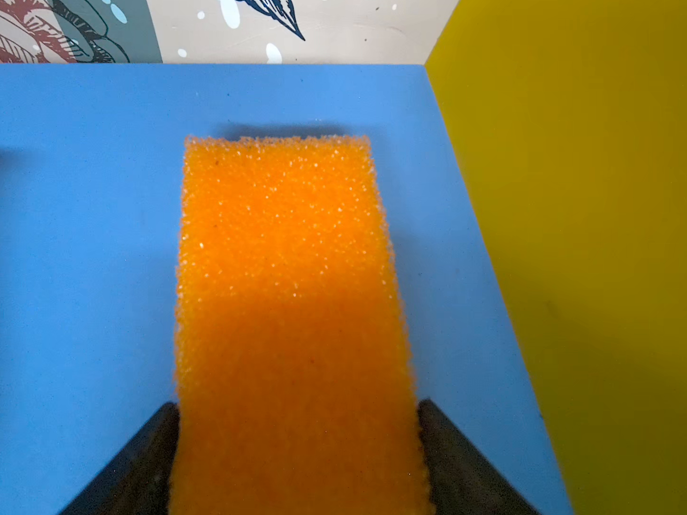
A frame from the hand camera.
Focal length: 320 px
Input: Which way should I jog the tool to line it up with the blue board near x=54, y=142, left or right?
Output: Left
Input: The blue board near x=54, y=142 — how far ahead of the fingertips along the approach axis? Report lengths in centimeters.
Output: 6.9 cm
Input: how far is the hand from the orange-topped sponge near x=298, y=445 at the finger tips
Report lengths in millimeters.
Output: 11 mm
